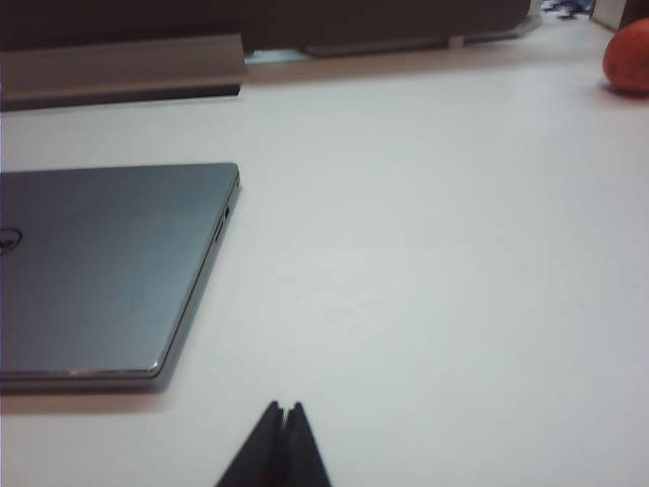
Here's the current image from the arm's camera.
how far r the fingers from the silver-grey laptop at x=109, y=249
(a) 27.5cm
(b) 14.4cm
(c) 3.9cm
(d) 7.5cm
a
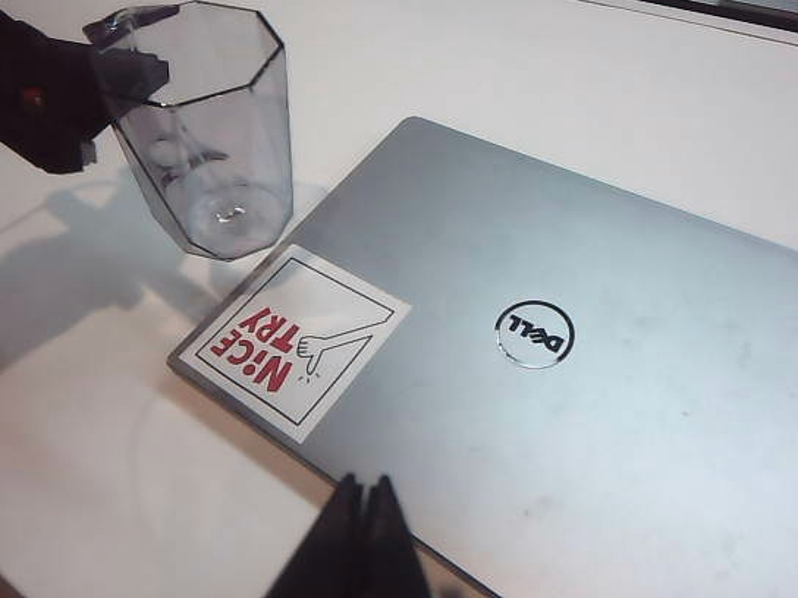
how far r the fingers from the silver-grey laptop at x=625, y=399
(a) 24.1cm
(b) 13.4cm
a
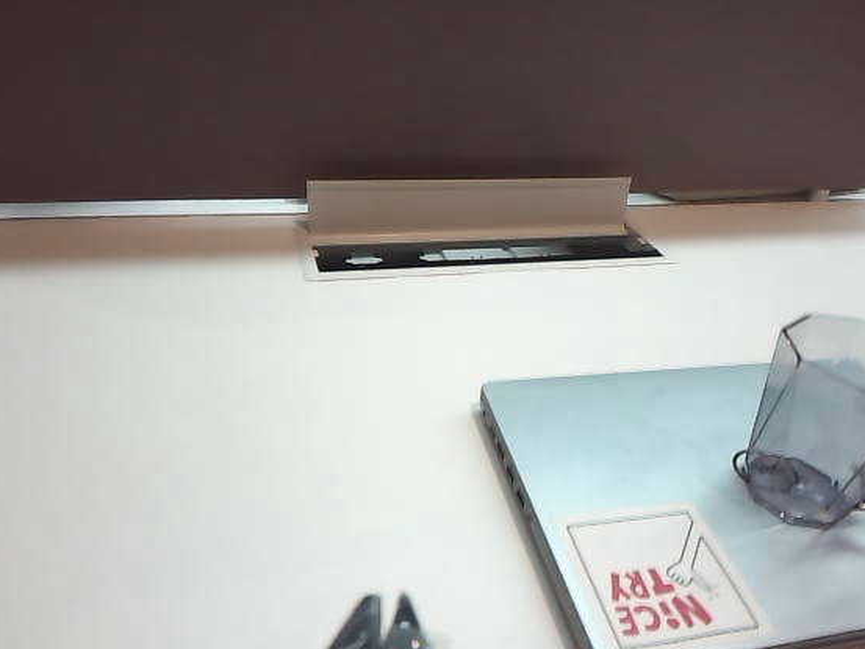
how far r the fingers from the silver-grey laptop at x=681, y=582
(a) 70.8cm
(b) 32.4cm
(c) 6.8cm
(d) 14.8cm
b
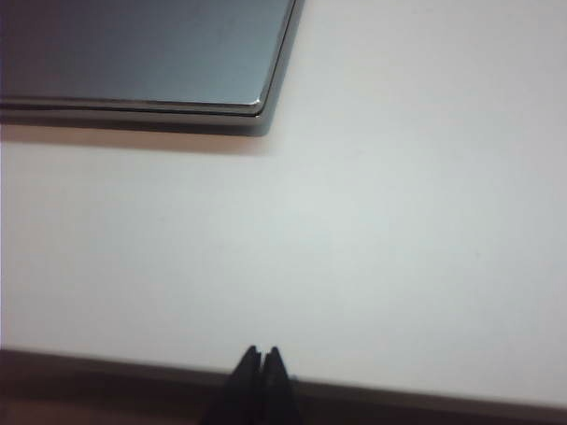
how far r the fingers from the silver-grey laptop at x=164, y=53
(a) 11.1cm
(b) 16.8cm
b
